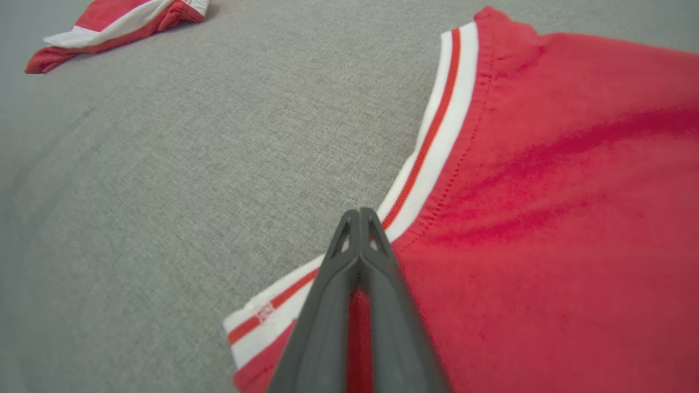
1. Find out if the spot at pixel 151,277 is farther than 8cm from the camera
yes
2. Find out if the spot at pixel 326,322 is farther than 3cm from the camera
yes
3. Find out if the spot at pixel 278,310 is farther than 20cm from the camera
no
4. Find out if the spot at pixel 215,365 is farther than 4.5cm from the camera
yes
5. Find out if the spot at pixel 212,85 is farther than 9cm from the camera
yes
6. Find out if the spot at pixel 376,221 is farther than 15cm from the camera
no
